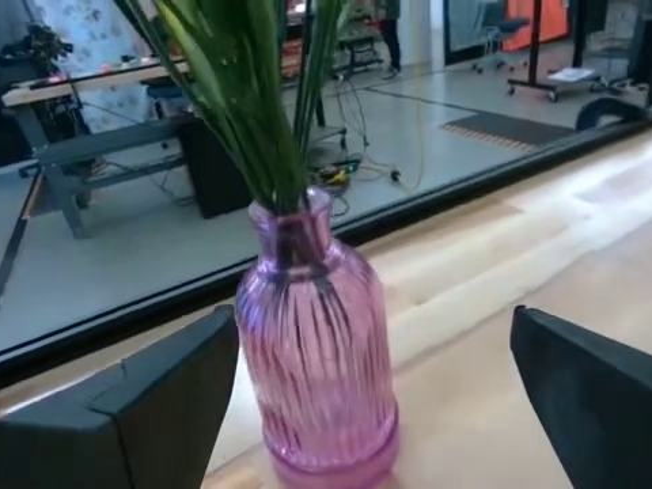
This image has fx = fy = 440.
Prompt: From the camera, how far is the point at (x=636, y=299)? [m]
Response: The depth is 0.27 m.

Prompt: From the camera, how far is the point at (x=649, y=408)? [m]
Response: The depth is 0.06 m.

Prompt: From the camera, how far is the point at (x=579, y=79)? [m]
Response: The depth is 3.64 m.

